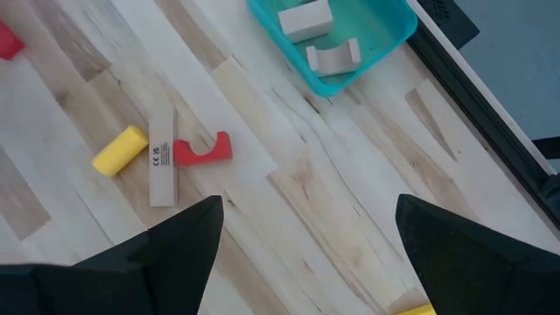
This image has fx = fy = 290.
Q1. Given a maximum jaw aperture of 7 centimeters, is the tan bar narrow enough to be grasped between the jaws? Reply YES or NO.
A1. YES

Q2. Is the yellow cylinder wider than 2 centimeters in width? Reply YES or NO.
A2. YES

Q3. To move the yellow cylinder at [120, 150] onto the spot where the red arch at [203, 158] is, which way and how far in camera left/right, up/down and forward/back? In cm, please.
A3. 9.9 centimeters right, 0.9 centimeters down and 0.3 centimeters back

